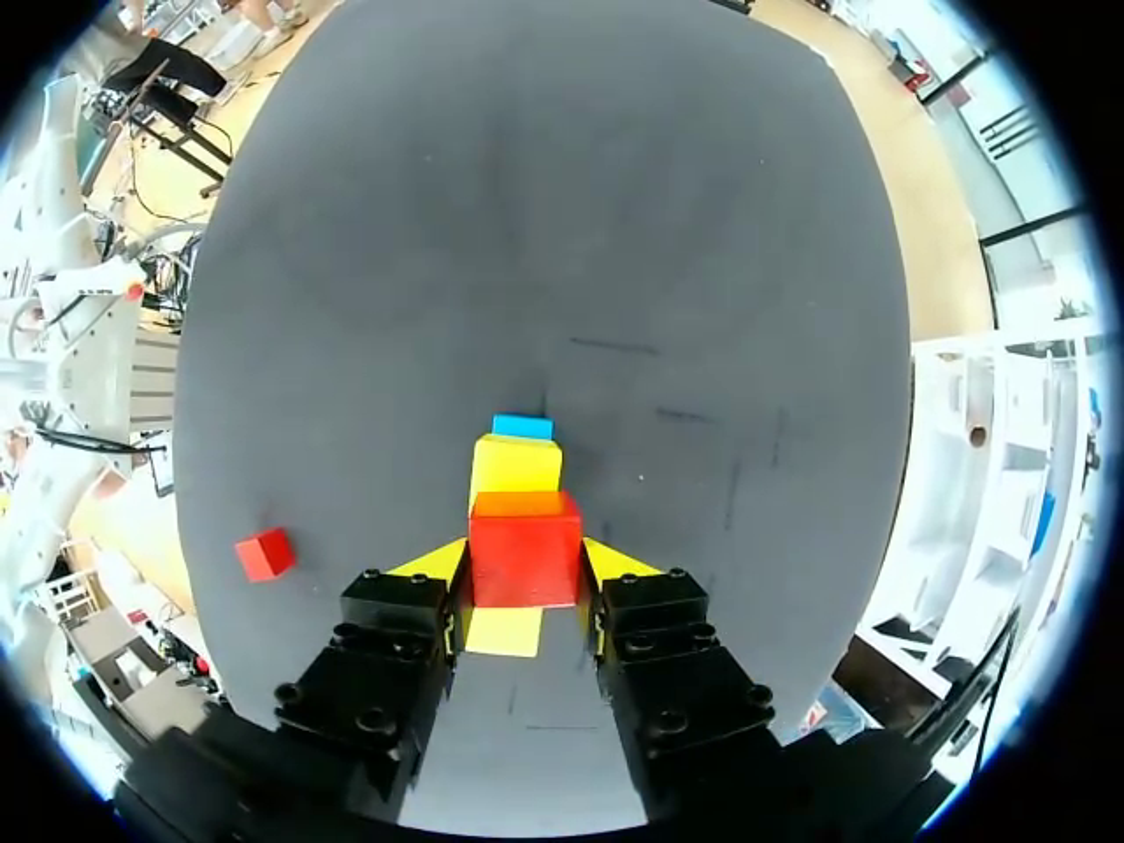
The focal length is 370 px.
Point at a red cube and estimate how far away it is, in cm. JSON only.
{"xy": [524, 534], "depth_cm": 9.4}
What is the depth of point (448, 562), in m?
0.088
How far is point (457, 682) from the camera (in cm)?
22.1
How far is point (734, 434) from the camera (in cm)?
21.6
